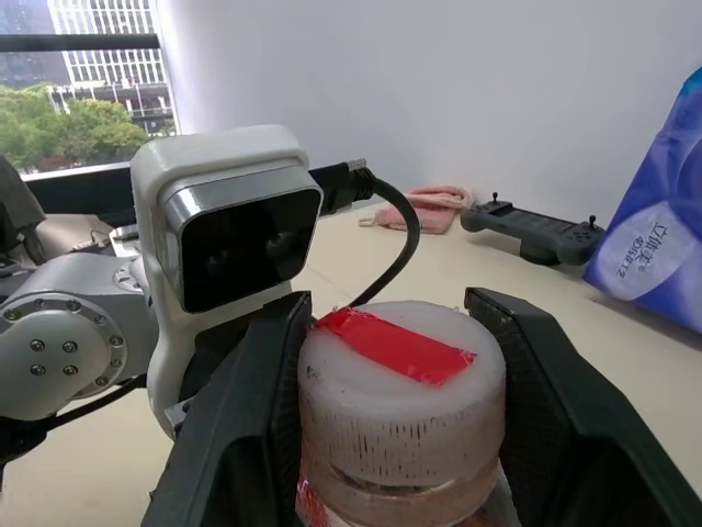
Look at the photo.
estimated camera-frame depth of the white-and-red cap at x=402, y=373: 2.9 inches
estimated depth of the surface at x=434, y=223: 31.1 inches
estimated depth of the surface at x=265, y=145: 4.8 inches
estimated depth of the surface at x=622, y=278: 19.6 inches
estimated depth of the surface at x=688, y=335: 19.2 inches
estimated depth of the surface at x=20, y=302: 7.3 inches
